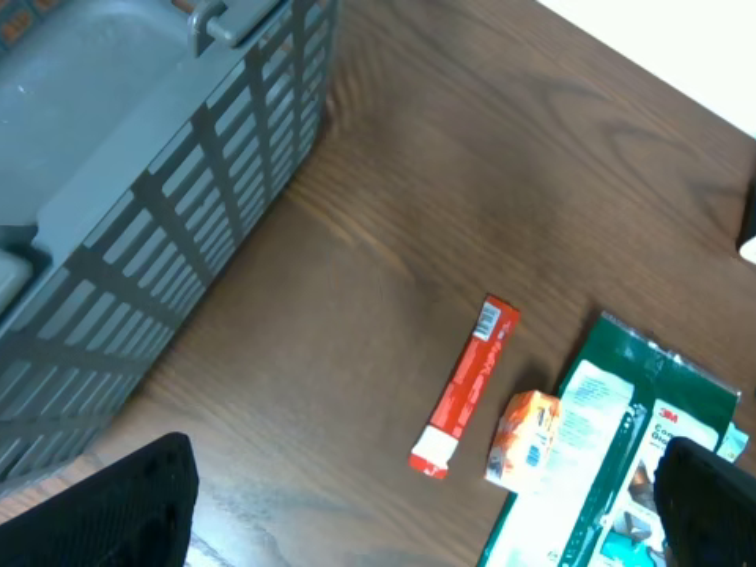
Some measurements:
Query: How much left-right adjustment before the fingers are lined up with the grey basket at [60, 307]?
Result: Left by 14.7cm.
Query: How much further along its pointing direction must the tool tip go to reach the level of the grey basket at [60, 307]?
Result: 10.6cm.
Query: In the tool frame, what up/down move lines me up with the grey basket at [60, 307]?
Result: Down by 2.6cm.
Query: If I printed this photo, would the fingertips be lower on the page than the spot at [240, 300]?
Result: Yes.
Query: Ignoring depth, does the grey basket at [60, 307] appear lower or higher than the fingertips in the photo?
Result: Higher.
